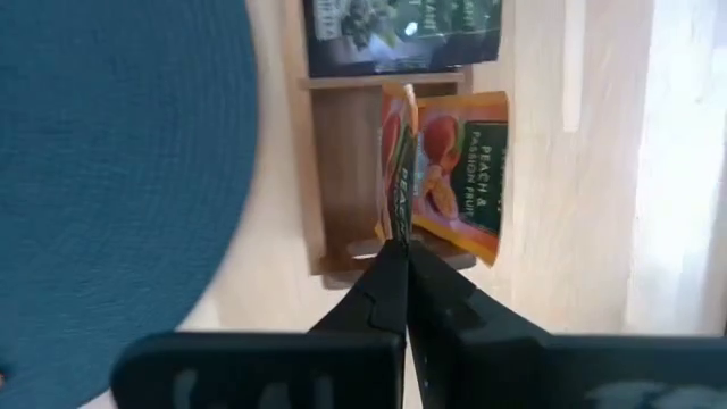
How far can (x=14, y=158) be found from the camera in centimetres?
16.6

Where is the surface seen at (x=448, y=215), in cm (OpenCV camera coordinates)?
(3.8, 0.5, 16.7)

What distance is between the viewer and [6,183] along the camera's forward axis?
0.167 meters

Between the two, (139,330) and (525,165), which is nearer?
(139,330)

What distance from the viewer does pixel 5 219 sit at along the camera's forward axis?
6.70 inches

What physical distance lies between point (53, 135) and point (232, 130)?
0.259 ft

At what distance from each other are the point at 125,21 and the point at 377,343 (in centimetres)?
19.4

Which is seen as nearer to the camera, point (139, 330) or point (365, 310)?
point (365, 310)

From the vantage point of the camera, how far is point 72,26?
0.160 m

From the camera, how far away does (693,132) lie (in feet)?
0.829

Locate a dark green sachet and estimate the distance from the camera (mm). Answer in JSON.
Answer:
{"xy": [404, 23], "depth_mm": 158}

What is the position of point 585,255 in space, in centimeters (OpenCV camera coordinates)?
(15.7, 3.6, 25.6)

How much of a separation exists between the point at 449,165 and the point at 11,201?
0.203m

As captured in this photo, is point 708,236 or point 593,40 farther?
point 708,236

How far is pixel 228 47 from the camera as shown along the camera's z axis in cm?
17.6

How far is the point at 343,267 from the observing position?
0.153 metres

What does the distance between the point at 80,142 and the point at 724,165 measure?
40.8 cm

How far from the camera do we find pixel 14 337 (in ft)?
0.598
